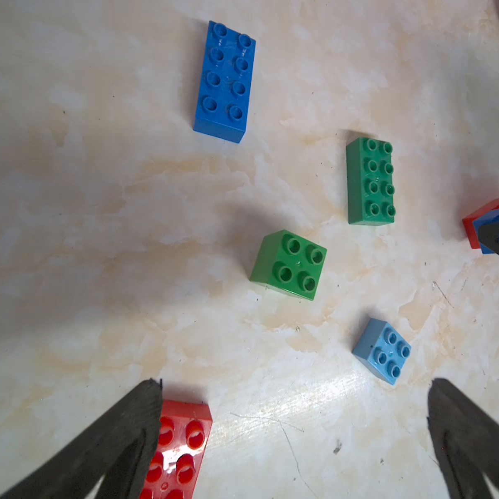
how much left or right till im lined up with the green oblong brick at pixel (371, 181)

right 63 millimeters

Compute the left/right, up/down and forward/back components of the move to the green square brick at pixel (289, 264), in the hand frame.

left 1 millimeter, up 4 millimeters, forward 77 millimeters

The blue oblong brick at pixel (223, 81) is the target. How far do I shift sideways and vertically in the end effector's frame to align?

left 42 millimeters, up 93 millimeters

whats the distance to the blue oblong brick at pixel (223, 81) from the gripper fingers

around 173 millimeters

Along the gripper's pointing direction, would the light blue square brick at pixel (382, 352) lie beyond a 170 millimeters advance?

no

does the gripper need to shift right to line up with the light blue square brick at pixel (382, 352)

yes

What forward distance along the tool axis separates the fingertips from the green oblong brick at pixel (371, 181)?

around 149 millimeters

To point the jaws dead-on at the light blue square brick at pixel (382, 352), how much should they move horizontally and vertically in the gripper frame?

right 67 millimeters, down 71 millimeters

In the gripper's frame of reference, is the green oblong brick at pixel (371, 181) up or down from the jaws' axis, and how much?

up 29 millimeters

